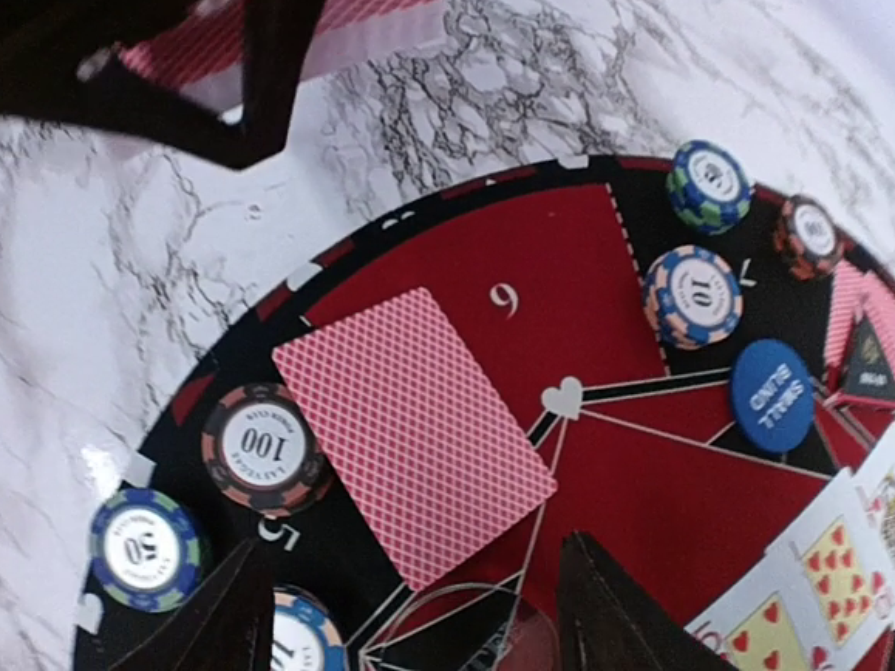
Q1. How far must you still advance to be level with the card at (841, 566)? (in meters)
A1. approx. 0.029 m

Q2. To aim at the card at (841, 566), must I shift up or down in what my camera sees?
A2. down

Q3. How far past the fingertips, in the pointing direction, is the blue button? (in meters)
A3. approx. 0.089 m

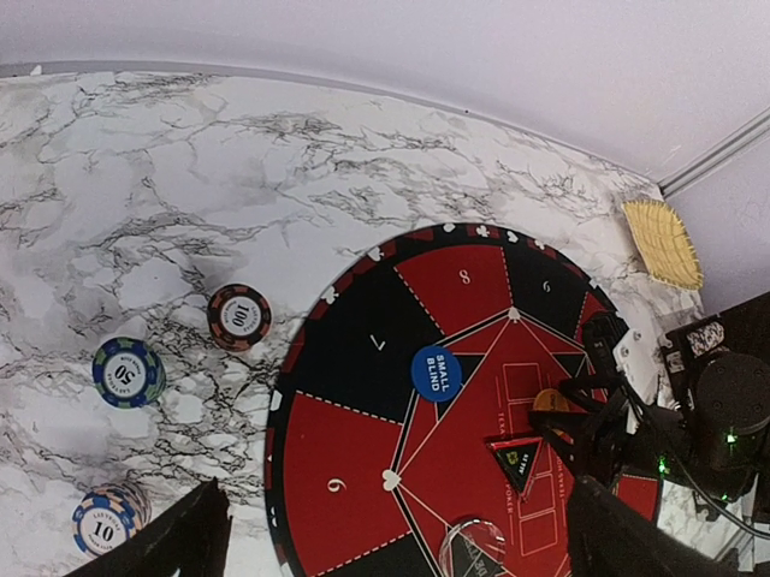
Q4. How far must you still advance to be level with the blue button? (in meters)
A4. approx. 0.218 m

